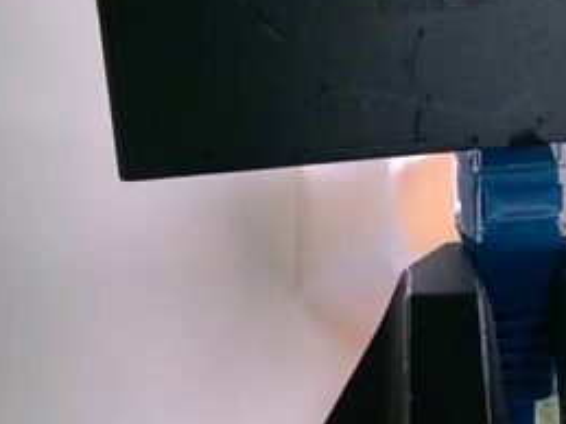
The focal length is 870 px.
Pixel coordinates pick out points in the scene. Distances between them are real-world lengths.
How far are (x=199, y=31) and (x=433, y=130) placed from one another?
2.3 cm

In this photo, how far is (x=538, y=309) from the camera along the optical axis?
0.087 meters

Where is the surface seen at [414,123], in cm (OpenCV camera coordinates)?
(1.2, -0.8, 8.1)

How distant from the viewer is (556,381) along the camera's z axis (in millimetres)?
90

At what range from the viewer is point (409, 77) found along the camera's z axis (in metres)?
0.080

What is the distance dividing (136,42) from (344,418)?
37mm

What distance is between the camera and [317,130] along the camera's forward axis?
0.266 feet

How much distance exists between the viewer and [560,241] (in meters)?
0.084

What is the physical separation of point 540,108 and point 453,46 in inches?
0.43

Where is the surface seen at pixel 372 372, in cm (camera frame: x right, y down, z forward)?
(0.8, 1.4, 7.3)

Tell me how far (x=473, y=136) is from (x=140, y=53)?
0.104ft

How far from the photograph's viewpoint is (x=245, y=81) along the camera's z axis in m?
0.079

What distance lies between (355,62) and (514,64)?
0.016m

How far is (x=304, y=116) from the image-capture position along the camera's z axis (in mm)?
80

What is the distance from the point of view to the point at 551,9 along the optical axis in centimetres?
8.0

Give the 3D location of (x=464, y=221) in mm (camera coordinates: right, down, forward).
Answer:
(19, 1, 87)

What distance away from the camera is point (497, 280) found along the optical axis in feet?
0.283
